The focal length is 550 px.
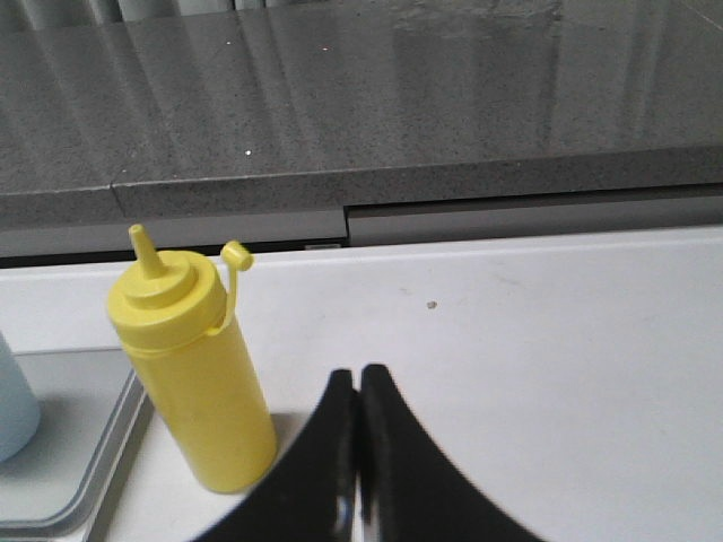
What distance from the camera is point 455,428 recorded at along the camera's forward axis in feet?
1.317

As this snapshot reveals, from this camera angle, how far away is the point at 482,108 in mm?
587

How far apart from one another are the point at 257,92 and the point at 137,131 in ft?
0.498

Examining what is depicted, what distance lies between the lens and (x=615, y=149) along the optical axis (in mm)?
490

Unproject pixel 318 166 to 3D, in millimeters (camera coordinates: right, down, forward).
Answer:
(-38, -87, 528)

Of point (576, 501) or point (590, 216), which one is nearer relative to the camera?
point (576, 501)

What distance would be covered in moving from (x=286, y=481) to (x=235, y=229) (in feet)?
1.734

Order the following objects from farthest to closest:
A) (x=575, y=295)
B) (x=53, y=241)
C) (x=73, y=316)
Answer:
(x=53, y=241) > (x=73, y=316) > (x=575, y=295)

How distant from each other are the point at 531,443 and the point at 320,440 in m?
0.341

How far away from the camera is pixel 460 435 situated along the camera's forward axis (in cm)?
39.7

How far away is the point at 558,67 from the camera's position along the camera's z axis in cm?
64.8

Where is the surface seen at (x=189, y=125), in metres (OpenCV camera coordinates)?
(-0.192, -0.150, 0.635)

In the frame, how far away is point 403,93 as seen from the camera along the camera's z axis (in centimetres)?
64.3

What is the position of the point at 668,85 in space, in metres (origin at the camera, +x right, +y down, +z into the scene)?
(0.318, -0.177, 0.577)

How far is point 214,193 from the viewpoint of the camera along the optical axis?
0.542m

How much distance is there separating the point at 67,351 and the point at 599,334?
429 mm

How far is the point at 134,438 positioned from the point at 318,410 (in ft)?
1.265

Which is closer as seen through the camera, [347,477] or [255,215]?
[347,477]

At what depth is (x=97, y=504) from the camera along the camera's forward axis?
365 millimetres

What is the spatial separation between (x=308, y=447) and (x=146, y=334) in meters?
0.227

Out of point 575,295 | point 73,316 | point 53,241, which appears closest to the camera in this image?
point 575,295

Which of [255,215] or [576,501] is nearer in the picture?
[576,501]

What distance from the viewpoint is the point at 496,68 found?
66.9 centimetres
